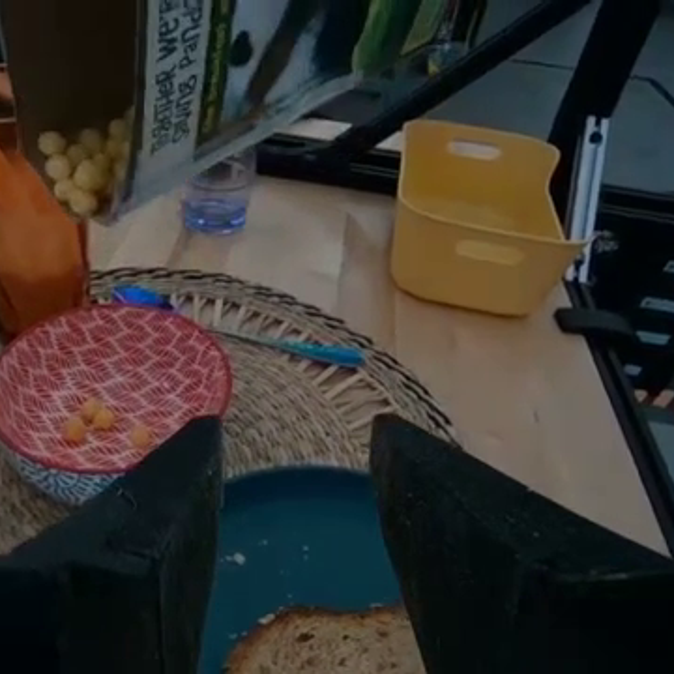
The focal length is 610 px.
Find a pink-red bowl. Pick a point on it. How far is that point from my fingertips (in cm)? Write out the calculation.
Where the fingertips would meet: pixel (308, 449), depth ≈ 11.0 cm
Pink-red bowl: pixel (109, 382), depth ≈ 31.5 cm
Forward = object depth − fingertip depth = 31.5 − 11.0 = 20.5 cm
Right of the fingertips ≈ -8.4 cm
Down from the fingertips ≈ 0.1 cm
Distance = √(forward² + right² + down²) = √(20.5² + (-8.4)² + 0.1²) = 22.2 cm
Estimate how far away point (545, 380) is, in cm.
43.5
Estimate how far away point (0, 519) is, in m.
0.303
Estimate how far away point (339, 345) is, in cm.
43.2
